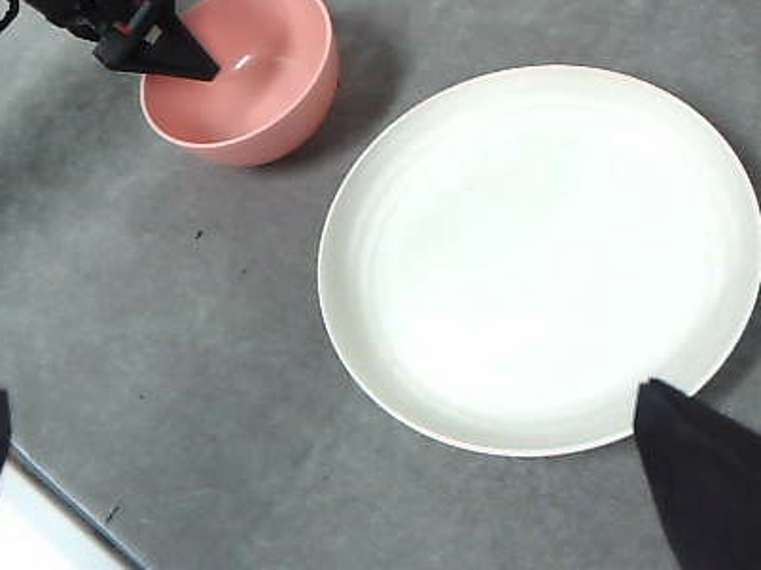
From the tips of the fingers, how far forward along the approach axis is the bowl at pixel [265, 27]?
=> 16.8 in along the approach axis.
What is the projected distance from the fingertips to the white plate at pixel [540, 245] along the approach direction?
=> Roughly 10.8 in.
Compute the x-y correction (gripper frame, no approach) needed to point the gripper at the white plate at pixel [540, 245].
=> Move 4.2 in to the right and 3.8 in down.
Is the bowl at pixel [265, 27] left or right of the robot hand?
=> For the bowl at pixel [265, 27], it's left.
